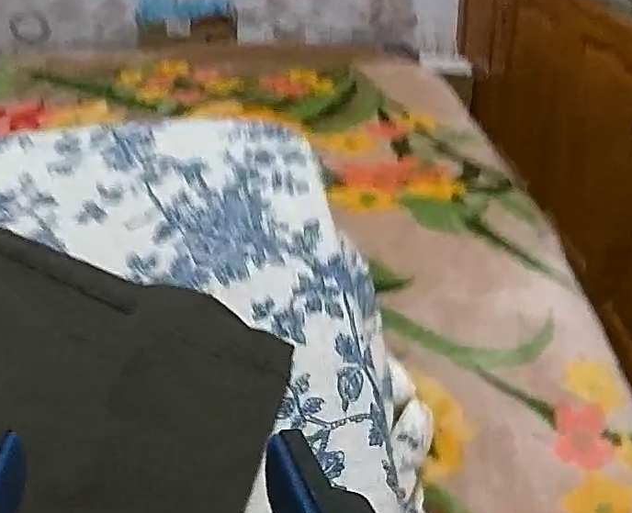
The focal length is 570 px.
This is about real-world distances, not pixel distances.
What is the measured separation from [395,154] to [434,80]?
0.445 meters

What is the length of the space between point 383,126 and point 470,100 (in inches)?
48.24

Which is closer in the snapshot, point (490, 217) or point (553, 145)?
point (490, 217)

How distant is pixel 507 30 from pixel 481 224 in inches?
50.17

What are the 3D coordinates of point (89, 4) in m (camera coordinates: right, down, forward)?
(-0.742, -0.919, 1.789)

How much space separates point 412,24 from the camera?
199.1cm

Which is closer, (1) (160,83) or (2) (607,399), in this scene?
(2) (607,399)

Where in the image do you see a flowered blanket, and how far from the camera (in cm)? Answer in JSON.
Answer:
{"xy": [471, 316], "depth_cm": 57.3}

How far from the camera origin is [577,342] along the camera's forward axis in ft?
1.847

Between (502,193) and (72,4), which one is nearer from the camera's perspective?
(502,193)

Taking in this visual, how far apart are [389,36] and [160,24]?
0.829 metres

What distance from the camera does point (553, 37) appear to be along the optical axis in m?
1.455

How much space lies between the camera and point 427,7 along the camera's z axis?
1.988 meters

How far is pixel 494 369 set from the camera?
514 millimetres

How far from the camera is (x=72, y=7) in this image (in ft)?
5.853

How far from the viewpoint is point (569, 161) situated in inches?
57.42

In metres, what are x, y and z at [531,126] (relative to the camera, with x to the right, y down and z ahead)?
(0.680, -0.394, 1.648)

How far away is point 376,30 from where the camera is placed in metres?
1.991
